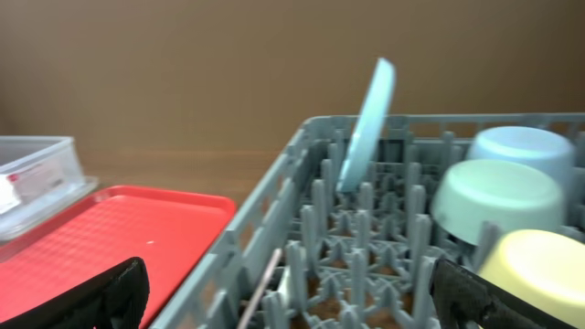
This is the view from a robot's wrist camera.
Relative to the jaws, the side-to-side position of the cup located at (496, 191) is 195 mm right.
Seen from the wrist camera, the grey rack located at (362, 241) is offset from the fingertips by 70 mm right.
Projected onto the approach axis, the distance from the fingertips to the cup located at (496, 191) comes to 173 mm.
